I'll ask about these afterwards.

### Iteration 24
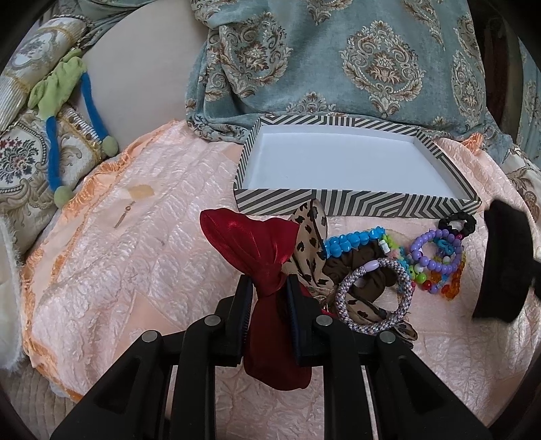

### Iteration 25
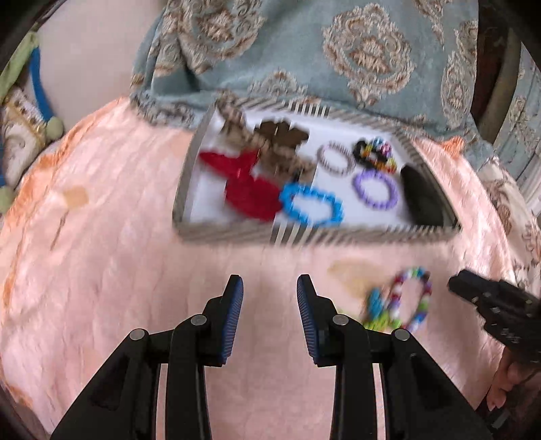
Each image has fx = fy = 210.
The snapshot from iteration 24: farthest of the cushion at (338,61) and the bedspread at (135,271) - The cushion

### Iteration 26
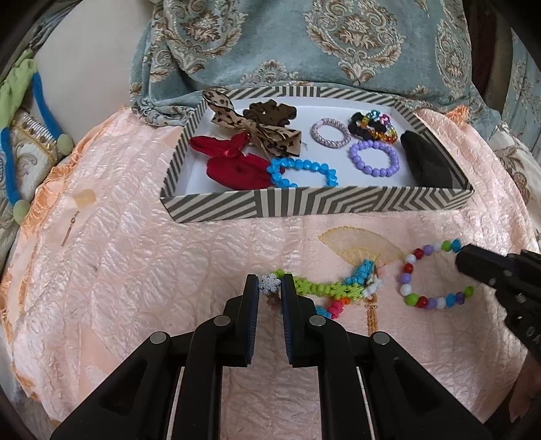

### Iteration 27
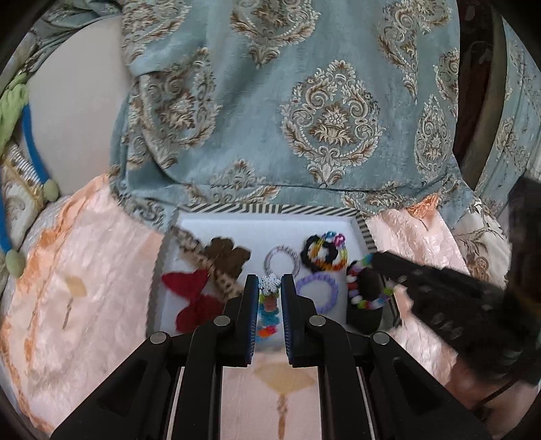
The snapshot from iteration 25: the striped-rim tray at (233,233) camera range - 16.1 centimetres
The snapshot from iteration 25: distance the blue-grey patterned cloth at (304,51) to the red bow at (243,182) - 31.1 centimetres
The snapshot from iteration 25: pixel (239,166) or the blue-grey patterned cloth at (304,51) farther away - The blue-grey patterned cloth at (304,51)
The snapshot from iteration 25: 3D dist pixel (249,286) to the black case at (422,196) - 23.5 centimetres
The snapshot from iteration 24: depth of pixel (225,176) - 28.4 centimetres
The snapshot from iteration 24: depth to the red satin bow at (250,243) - 11.4 centimetres
